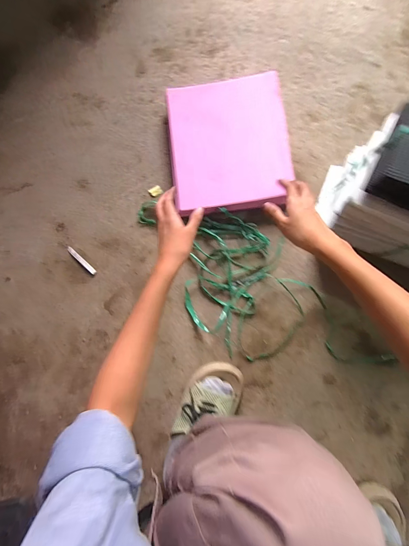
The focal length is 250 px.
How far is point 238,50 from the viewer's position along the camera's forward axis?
62.3 centimetres

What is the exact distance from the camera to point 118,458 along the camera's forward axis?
0.241m

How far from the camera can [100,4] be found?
2.180 feet

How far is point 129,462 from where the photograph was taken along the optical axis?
0.245m

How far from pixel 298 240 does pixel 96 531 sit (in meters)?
0.357

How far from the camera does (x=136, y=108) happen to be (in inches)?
24.30

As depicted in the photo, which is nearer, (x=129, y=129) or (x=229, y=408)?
(x=229, y=408)

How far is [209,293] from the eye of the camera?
0.541 metres

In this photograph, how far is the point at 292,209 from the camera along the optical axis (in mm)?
355

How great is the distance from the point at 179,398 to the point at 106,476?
30.6 cm

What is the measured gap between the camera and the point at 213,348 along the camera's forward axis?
534 mm

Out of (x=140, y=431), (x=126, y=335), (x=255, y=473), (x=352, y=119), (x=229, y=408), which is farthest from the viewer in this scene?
(x=352, y=119)

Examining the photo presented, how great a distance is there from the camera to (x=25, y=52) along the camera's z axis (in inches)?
25.43

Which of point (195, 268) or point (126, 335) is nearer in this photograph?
point (126, 335)

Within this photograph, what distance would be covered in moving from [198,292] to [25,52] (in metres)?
0.778

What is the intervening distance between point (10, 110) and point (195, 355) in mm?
772

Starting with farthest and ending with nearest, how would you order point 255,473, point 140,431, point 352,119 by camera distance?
point 352,119 → point 140,431 → point 255,473

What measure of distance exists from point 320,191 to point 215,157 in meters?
0.249

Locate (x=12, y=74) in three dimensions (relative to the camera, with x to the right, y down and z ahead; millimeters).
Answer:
(-506, -524, 651)

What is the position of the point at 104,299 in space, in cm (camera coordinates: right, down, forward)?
(-22.4, 5.9, 55.0)

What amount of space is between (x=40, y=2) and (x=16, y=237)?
0.619 m

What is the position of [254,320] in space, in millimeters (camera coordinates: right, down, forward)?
(108, 103, 534)
